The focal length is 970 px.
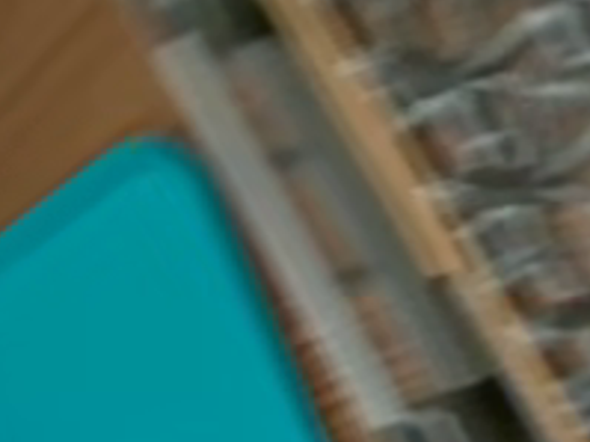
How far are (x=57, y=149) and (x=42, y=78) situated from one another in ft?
0.136

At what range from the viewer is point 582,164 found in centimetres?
36.3

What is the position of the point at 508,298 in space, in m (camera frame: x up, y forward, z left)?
(-0.030, 0.376, -0.084)

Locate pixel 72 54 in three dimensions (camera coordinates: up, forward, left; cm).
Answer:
(9.1, 53.2, 12.2)

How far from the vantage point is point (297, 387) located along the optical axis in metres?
0.452

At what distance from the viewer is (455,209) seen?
0.388m

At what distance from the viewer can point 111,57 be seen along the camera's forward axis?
0.516m

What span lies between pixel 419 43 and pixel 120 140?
18.7cm

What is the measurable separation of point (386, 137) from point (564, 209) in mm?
76

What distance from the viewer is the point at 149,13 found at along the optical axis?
36.5 cm

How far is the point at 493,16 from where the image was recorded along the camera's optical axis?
37.9cm

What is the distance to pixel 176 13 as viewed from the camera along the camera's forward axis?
14.46 inches

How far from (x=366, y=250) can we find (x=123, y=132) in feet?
0.666

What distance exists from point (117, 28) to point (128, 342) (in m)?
0.167

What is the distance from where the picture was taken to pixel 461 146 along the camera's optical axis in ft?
1.276

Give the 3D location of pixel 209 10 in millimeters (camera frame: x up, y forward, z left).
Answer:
(83, 385, 34)

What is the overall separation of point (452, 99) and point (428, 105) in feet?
0.035

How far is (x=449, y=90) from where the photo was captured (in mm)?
390
